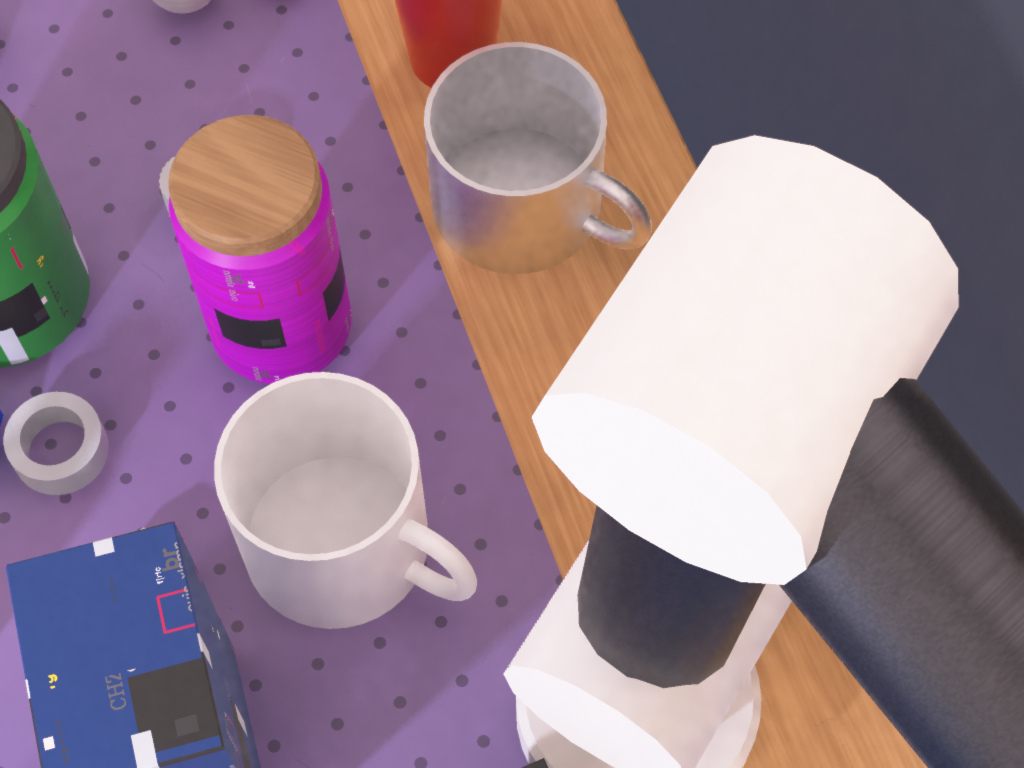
which one closer to camera, the spot at (350, 308) or the spot at (338, 556)? spot at (338, 556)
Calculate the distance from the spot at (480, 51) to the jar at pixel (261, 247). [inches] Digits only. 7.3
Give me the range from the camera to the mug at pixel (328, 497). [inches] Digits only. 36.4
depth from camera for the jar at pixel (261, 247)
[inches] Digits only. 32.7
How far does the spot at (543, 354) lie from the point of view of this shot, in inches? Digits only. 37.9
Which object lies further away from the lens, the spot at (480, 51) or the spot at (619, 651)? spot at (480, 51)
What's the distance to the spot at (486, 72) from the camera position, in inches? Digits only. 38.0
